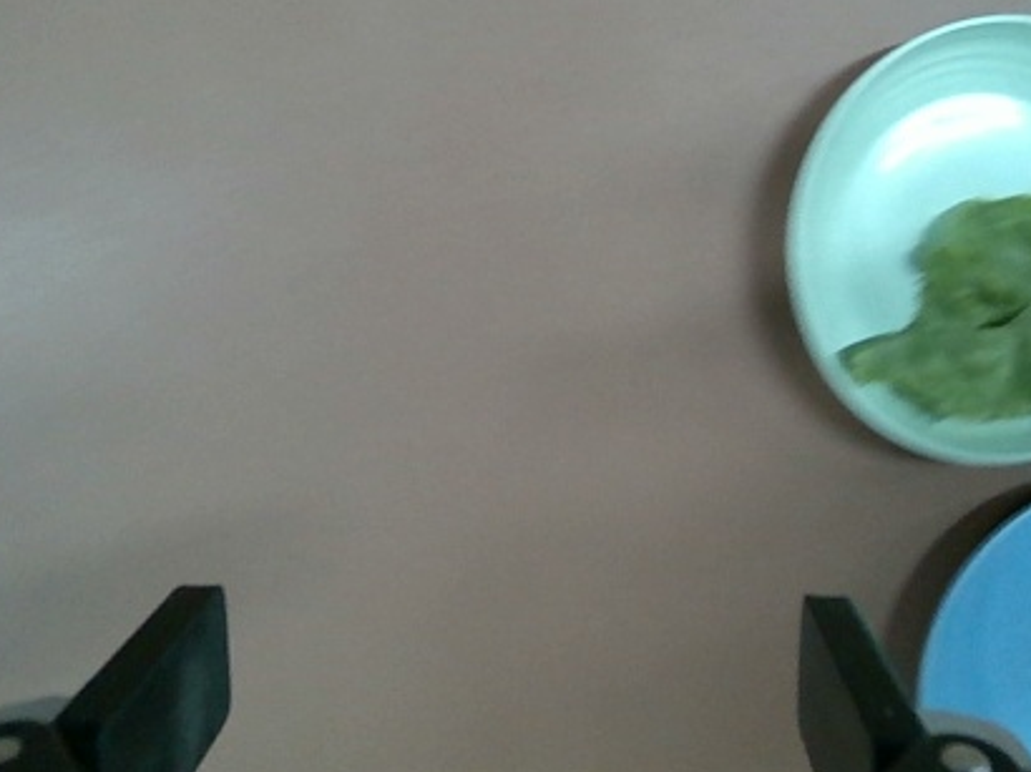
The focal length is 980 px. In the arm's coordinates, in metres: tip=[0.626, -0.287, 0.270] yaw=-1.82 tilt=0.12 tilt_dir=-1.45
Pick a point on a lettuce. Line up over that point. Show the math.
Lettuce: pixel (1007, 318)
Going straight down, the gripper lands at: (484, 383)
Gap right in the picture ≈ 0.241 m
Gap up in the picture ≈ 0.025 m
Picture right, in the arm's axes = (cos(yaw), sin(yaw)) = (cos(-1.82), sin(-1.82)) = (-0.247, -0.969)
Picture up, in the arm's axes = (-sin(yaw), cos(yaw)) = (0.969, -0.247)
Move = gap right · picture right + gap up · picture up = 0.241 · (-0.247, -0.969) + 0.025 · (0.969, -0.247) = (-0.035, -0.240) m
Target = tip + move = (0.626, -0.287) + (-0.035, -0.240) = (0.591, -0.527) m
Distance to move = √((-0.035)² + (-0.240)²) = 0.243 m
Lined up to begin with (within 0.02 m)? 0.243 ≥ 0.02, so no
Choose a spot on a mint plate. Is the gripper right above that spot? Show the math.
Mint plate: pixel (946, 132)
Going straight down, the gripper lands at: (484, 383)
Gap right in the picture ≈ 0.218 m
Gap up in the picture ≈ 0.112 m
Picture right, in the arm's axes = (cos(yaw), sin(yaw)) = (cos(-1.82), sin(-1.82)) = (-0.247, -0.969)
Picture up, in the arm's axes = (-sin(yaw), cos(yaw)) = (0.969, -0.247)
Move = gap right · picture right + gap up · picture up = 0.218 · (-0.247, -0.969) + 0.112 · (0.969, -0.247) = (0.055, -0.239) m
Target = tip + move = (0.626, -0.287) + (0.055, -0.239) = (0.681, -0.526) m
Distance to move = √(0.055² + (-0.239)²) = 0.245 m
Lined up (within 0.02 m)? 0.245 ≥ 0.02, so no
